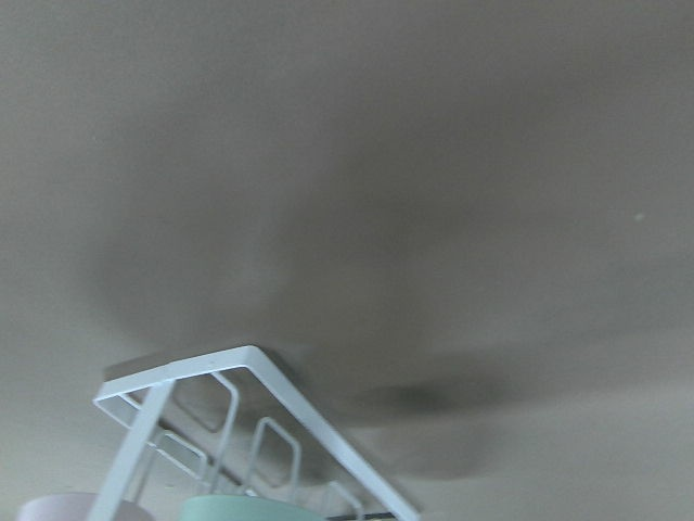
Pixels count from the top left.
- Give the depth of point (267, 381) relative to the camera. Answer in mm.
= 285
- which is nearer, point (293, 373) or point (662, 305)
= point (662, 305)
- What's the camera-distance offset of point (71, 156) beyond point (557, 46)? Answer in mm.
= 60
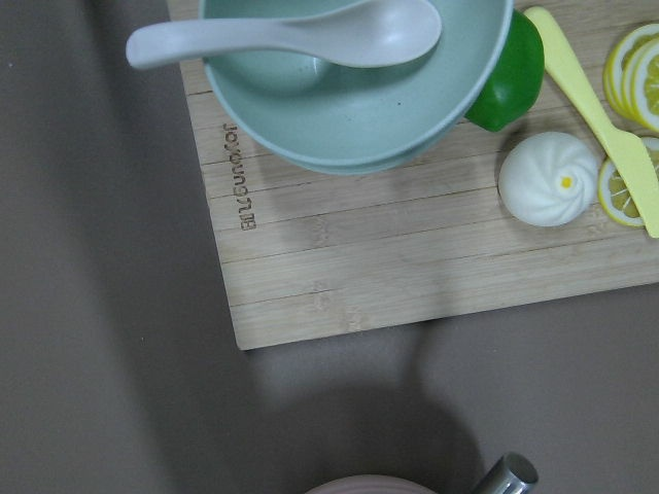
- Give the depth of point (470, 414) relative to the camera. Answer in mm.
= 362
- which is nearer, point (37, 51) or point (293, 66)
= point (293, 66)
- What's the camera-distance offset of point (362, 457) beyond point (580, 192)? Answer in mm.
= 80
